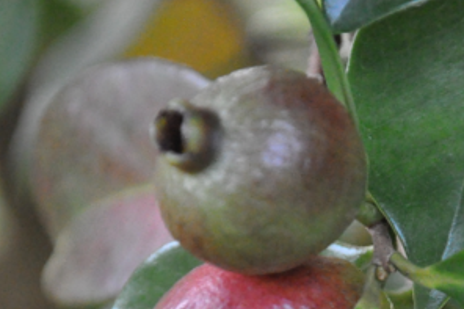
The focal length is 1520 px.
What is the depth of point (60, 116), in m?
0.271
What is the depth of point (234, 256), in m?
0.171
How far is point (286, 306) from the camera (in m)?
0.179
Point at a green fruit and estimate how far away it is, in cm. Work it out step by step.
Pixel: (259, 170)
Opposite edges: (157, 190), (362, 149)
Apparent size = sqrt((362 - 157)^2 + (190 - 149)^2) = 209 px
Actual size ≈ 2.3 cm
Distance = focal length * actual size / apparent size = 1520 * 2.3 / 209 = 16.7 cm
